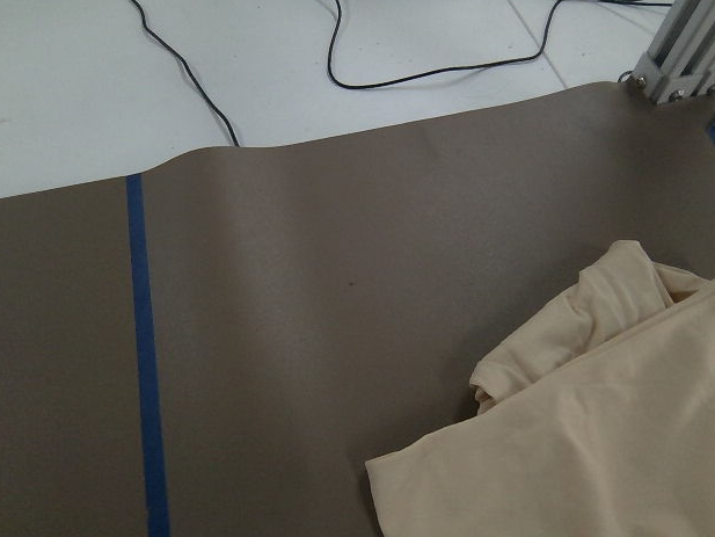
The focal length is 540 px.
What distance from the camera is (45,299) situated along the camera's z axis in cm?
31.1

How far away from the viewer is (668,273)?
0.313 meters

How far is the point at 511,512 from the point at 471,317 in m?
0.103

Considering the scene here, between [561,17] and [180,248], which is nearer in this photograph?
[180,248]

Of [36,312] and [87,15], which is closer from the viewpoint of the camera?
[36,312]

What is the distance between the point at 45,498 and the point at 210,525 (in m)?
0.081

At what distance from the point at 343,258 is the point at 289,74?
1.030 ft

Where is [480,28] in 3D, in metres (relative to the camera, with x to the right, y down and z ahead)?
(0.138, -0.270, 0.608)

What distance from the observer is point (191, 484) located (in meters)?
0.261

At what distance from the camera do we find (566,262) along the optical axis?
0.332 meters

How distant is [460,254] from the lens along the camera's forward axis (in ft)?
1.083

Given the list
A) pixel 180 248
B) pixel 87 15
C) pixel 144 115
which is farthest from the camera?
pixel 87 15

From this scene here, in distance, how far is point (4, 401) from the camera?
281 mm

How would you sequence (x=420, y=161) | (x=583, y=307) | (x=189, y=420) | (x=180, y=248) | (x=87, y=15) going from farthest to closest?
(x=87, y=15) → (x=420, y=161) → (x=180, y=248) → (x=583, y=307) → (x=189, y=420)

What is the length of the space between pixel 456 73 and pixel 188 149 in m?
0.286

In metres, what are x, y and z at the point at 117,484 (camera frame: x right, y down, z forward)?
(-0.116, 0.105, 0.261)

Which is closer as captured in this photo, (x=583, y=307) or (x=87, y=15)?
(x=583, y=307)

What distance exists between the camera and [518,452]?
0.876 feet

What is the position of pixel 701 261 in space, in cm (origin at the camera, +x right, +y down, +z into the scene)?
(21.3, -0.4, 33.3)

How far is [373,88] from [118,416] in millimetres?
407

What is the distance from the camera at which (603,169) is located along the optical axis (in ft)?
1.198

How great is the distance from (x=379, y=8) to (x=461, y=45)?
109 millimetres

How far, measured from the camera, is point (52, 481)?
261 mm
